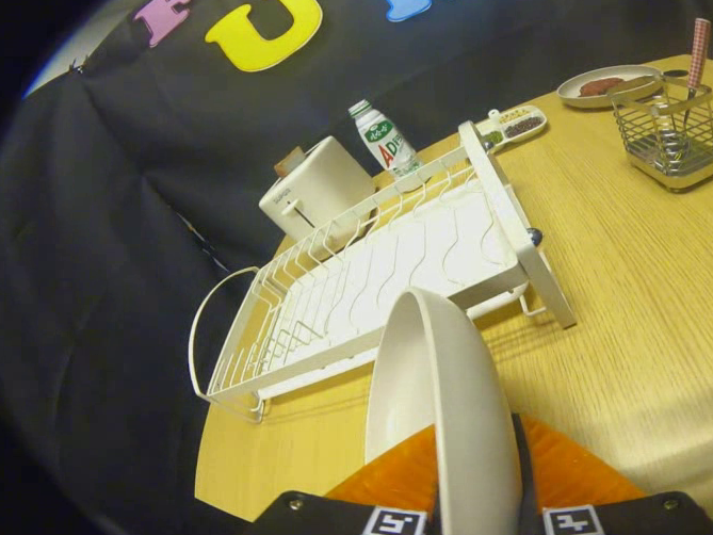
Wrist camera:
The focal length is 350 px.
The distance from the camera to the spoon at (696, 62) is 0.115 meters.
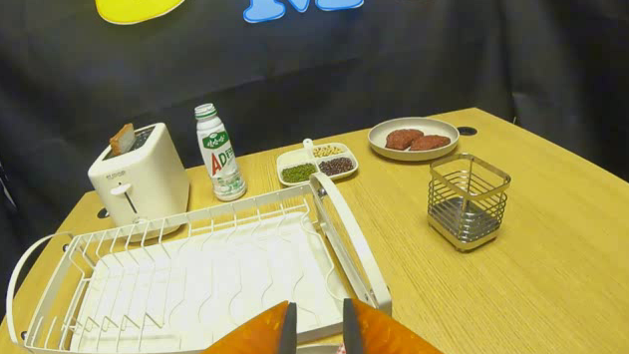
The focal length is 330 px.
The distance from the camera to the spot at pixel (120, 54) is 0.676 meters.
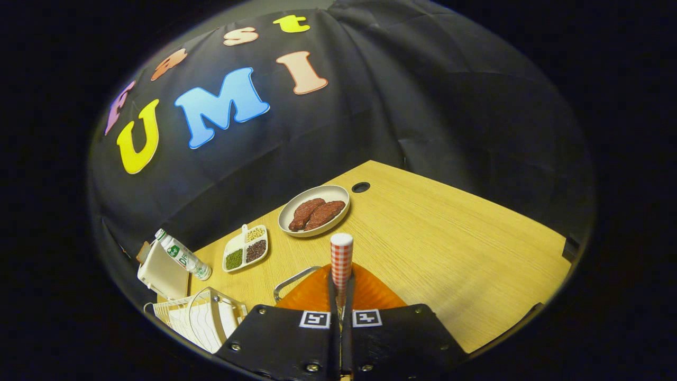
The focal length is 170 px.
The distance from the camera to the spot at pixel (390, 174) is 0.482 meters.
